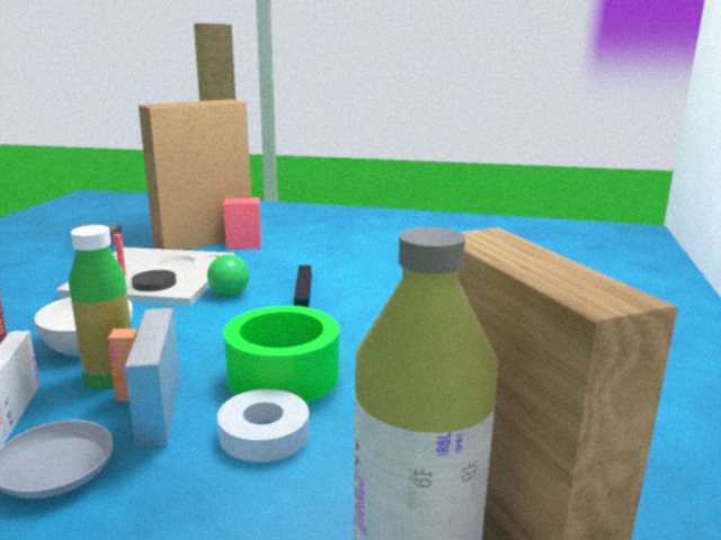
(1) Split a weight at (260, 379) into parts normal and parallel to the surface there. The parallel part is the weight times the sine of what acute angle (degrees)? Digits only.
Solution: 90
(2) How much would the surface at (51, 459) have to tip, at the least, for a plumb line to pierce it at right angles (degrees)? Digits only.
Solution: 0
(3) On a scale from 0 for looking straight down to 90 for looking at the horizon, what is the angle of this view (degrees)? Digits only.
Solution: 70
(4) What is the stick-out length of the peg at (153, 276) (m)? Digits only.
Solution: 0.01
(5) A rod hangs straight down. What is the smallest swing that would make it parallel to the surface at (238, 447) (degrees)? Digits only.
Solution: 0
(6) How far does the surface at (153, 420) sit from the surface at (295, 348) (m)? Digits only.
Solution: 0.13
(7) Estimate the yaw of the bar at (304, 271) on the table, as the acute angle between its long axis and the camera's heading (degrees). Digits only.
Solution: 3
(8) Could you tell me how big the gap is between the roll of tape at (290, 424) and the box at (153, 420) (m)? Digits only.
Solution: 0.04
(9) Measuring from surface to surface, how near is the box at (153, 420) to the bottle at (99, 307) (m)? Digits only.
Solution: 0.02
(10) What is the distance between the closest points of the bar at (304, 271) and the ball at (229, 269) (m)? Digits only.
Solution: 0.06
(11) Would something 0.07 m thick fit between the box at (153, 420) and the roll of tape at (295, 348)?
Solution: No
